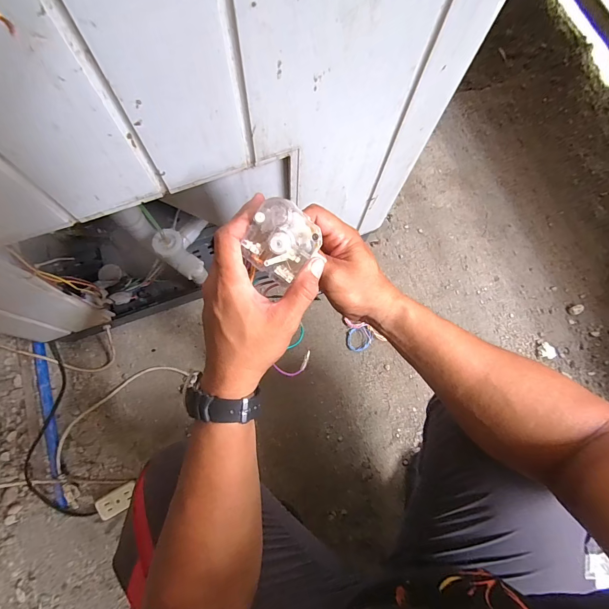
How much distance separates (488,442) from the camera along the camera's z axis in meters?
0.343

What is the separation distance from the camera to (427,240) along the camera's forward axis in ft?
2.899

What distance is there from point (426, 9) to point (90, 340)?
0.834m

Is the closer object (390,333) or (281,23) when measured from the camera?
(281,23)

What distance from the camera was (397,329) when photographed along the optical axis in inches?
14.02

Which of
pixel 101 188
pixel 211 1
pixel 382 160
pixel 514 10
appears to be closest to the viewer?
pixel 211 1

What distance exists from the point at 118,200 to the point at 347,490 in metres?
0.671

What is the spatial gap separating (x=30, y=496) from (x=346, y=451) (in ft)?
2.082

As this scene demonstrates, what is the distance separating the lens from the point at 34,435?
70.0cm

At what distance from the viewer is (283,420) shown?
29.08 inches

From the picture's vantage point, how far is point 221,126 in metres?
0.343

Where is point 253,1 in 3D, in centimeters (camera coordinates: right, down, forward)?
(-3.7, -21.6, 25.0)

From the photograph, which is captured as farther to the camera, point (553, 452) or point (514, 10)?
point (514, 10)

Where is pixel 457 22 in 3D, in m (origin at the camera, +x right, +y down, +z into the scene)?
(0.145, -0.268, 0.339)

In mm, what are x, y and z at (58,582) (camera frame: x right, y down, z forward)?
(-453, 514, 604)

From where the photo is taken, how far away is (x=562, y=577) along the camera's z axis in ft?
1.135

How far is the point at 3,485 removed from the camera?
2.045 feet

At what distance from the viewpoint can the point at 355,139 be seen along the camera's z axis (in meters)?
0.443

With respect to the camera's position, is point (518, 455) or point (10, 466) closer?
point (518, 455)

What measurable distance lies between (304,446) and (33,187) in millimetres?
639

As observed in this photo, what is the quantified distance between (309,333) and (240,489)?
1.686 feet

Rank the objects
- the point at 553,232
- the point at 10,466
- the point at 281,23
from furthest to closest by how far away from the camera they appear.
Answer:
the point at 553,232 > the point at 10,466 > the point at 281,23

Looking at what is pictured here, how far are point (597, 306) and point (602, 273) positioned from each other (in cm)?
9.1
